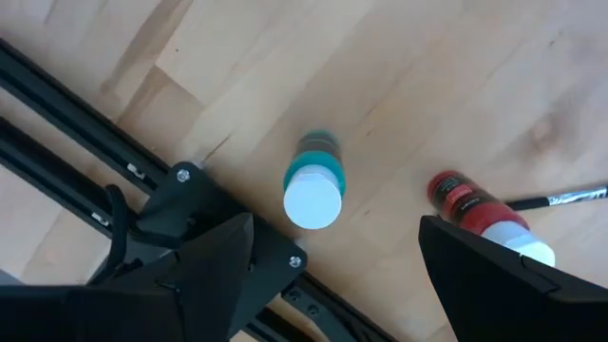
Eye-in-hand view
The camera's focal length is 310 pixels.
Depth to the thin brush, please. Report lengths in centimeters. Answer in JSON. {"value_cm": 23.6}
Depth to the small teal paint bottle seen at [313, 190], please. Report lengths in centimeters. Answer in JSON. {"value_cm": 14.1}
Depth to the red bottle seen at [475, 211], please. Report lengths in centimeters. Answer in JSON. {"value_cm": 17.9}
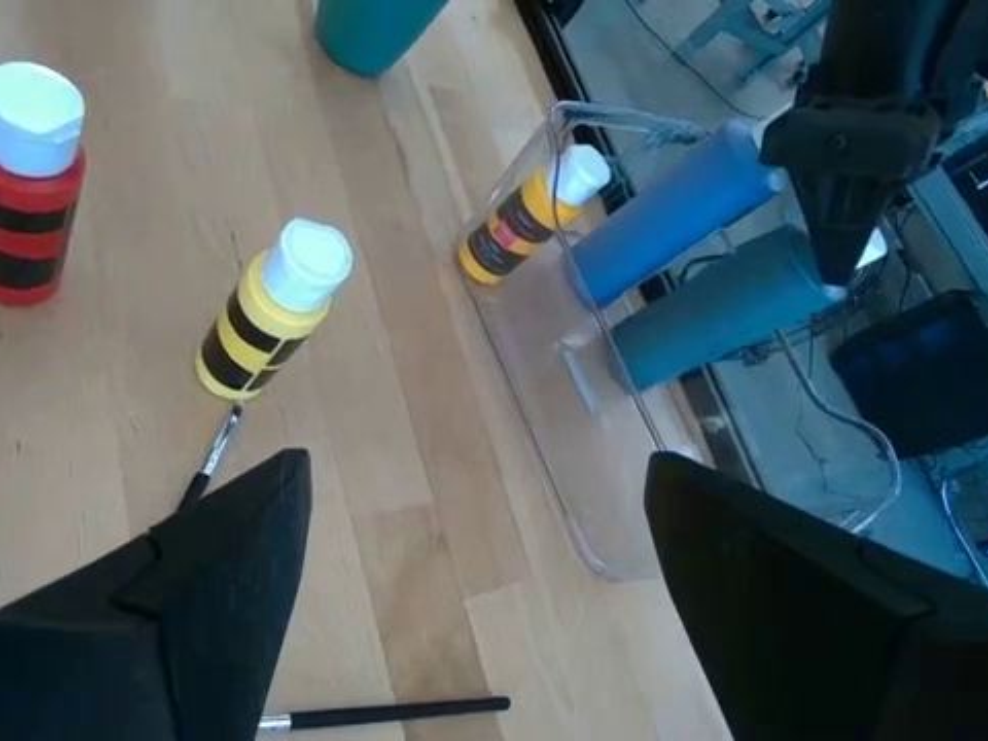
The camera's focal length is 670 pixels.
Depth to the blue bottle seen at [672, 206], please. Report lengths in centimeters. Answer in JSON. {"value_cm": 40.0}
Depth to the orange bottle seen at [519, 227], please. Report lengths in centimeters. Answer in JSON. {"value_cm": 37.4}
